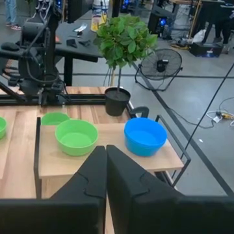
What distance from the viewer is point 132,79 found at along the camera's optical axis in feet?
10.424

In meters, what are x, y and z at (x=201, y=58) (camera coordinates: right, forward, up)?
(1.602, 4.342, 1.137)

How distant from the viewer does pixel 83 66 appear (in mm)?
3286

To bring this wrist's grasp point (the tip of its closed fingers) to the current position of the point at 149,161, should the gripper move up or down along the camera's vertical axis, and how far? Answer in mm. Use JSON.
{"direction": "down", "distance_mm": 104}

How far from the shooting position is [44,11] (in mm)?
636

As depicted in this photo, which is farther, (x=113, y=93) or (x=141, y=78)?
(x=141, y=78)

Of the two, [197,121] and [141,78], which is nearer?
[197,121]

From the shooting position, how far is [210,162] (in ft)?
6.807

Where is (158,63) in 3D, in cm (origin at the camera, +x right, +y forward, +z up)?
(53.1, 289.1, 70.8)

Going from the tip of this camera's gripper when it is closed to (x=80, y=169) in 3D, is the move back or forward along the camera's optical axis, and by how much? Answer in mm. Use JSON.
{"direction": "back", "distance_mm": 35}

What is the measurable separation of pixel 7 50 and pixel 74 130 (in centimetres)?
94.5

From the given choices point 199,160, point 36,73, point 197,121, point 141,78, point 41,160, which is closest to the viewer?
point 41,160

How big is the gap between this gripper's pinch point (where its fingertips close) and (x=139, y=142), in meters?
0.473

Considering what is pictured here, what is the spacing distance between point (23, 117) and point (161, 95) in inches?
90.13

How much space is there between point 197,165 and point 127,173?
2102 mm

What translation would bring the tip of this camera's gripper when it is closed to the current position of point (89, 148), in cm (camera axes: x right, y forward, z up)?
(-6.9, 44.7, -6.5)

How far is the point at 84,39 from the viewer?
4.424 ft

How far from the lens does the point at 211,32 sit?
193.53 inches

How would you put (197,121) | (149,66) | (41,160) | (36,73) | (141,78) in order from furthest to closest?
(141,78) > (149,66) > (197,121) > (36,73) > (41,160)

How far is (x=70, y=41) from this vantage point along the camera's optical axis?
128.0 cm

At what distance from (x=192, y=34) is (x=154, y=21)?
983 millimetres

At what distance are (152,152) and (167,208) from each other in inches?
22.20

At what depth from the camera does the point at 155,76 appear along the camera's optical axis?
9.767 ft

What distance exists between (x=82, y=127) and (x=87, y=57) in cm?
68.7

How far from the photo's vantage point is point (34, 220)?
0.034m

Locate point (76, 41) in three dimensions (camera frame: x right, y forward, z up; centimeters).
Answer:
(-25.5, 129.4, 46.9)

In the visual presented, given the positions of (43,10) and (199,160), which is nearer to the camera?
(43,10)
